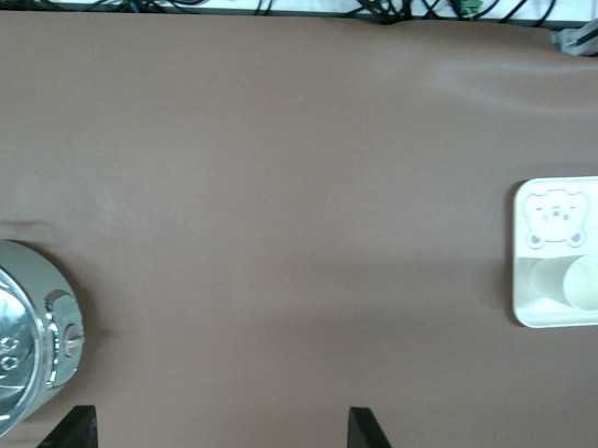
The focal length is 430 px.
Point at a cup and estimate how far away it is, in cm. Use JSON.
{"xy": [565, 280], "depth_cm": 54.7}
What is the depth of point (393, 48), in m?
0.605
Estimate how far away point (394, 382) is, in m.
0.640
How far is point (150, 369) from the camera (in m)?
0.625
